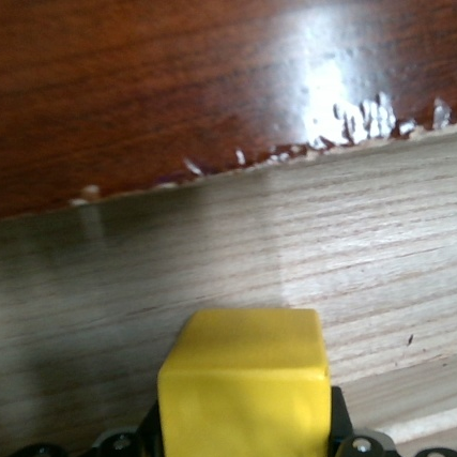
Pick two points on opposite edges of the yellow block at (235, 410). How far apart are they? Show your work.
Real size ≈ 5.1 cm
Edges: (161, 410), (330, 410)
Apparent size = 330 - 161 = 169 px
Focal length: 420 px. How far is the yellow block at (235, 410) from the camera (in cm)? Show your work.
Distance from the camera = focal length * real size / apparent size = 420 * 5.1 / 169 = 12.7 cm
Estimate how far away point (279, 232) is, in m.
0.179
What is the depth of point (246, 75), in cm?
8.3
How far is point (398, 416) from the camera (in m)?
0.172
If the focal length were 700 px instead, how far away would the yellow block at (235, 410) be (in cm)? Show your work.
Distance from the camera = focal length * real size / apparent size = 700 * 5.1 / 169 = 21.1 cm
